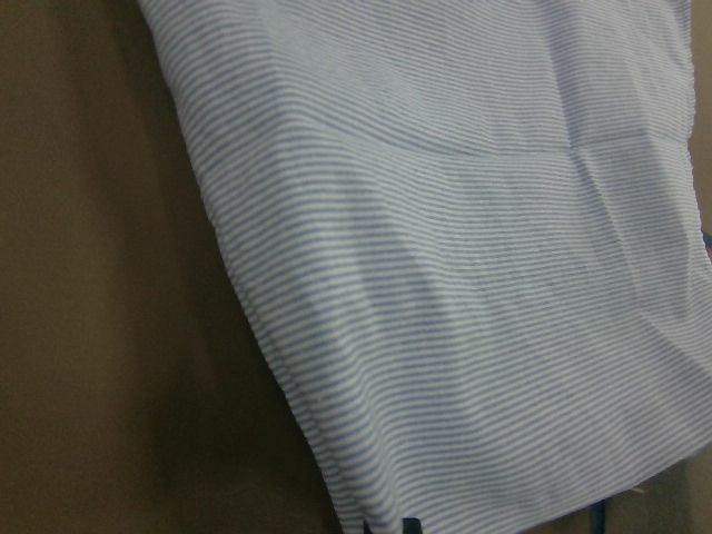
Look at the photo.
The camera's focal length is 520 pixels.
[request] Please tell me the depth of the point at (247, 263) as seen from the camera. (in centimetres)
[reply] Around 16 centimetres.
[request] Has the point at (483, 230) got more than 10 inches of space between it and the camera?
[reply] No.
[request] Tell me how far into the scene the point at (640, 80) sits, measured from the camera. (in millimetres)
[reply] Around 303 millimetres.
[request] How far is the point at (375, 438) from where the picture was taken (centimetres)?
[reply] Around 15 centimetres.
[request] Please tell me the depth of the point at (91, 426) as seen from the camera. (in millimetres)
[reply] Around 142 millimetres.
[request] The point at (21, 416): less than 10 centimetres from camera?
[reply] No.
